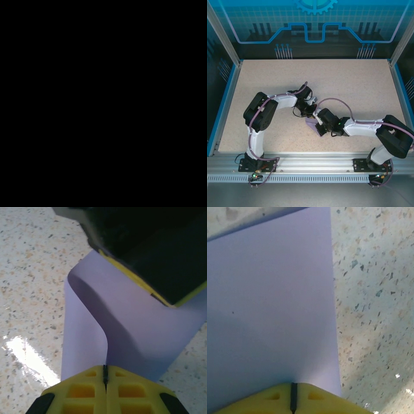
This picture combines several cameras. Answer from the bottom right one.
The distance from the fingertips to the sheet located at (x=213, y=312) is two inches.
